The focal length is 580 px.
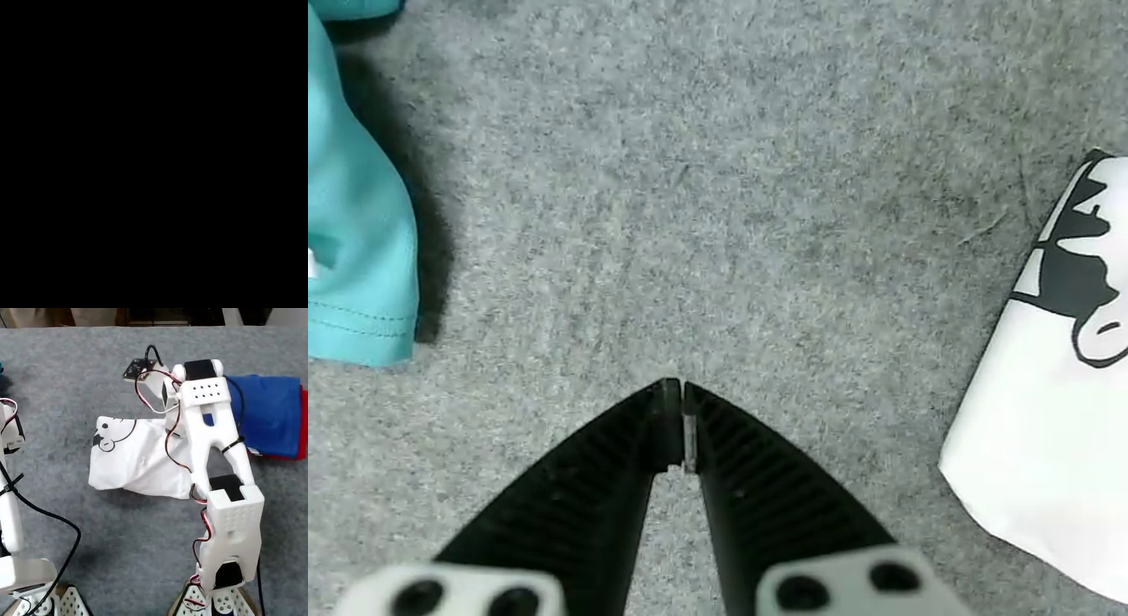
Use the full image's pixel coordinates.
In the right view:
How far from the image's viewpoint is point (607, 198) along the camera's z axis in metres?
0.215

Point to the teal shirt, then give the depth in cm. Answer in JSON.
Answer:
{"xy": [353, 246], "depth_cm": 19.1}

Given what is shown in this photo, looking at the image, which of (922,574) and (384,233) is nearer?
(922,574)

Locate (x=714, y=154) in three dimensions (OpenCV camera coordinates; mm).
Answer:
(5, -53, 212)

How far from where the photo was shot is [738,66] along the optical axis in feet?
0.672

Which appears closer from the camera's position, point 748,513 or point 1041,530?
point 748,513

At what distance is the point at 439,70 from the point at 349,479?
171 mm

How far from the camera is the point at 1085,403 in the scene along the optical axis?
0.220 meters

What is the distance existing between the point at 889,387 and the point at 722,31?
14.8 cm

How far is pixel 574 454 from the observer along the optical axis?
104 mm

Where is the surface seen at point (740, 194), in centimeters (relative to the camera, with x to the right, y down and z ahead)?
(1.4, -3.9, 21.5)

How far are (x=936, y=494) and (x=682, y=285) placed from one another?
13.8 centimetres

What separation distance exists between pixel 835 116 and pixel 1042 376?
0.126 metres

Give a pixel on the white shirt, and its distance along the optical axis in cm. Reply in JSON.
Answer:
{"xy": [1051, 477], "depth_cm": 23.0}

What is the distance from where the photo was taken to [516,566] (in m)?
0.079

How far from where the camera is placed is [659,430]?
119mm

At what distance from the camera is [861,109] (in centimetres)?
20.8

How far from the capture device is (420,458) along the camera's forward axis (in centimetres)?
24.4

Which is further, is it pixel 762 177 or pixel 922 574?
pixel 762 177
